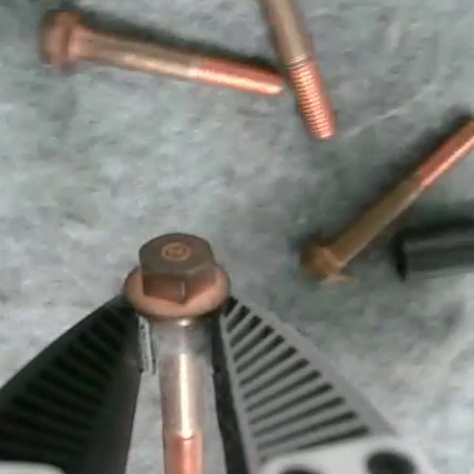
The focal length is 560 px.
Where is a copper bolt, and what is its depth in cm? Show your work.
Location: (324, 258)
Edges: (313, 273), (467, 120)
Apparent size = sqrt((467 - 313)^2 + (273 - 120)^2) = 217 px
Actual size: about 7.1 cm
Distance from the camera = focal length * actual size / apparent size = 560 * 7.1 / 217 = 18.3 cm
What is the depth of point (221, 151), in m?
0.192
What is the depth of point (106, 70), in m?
0.182
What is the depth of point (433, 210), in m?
0.199
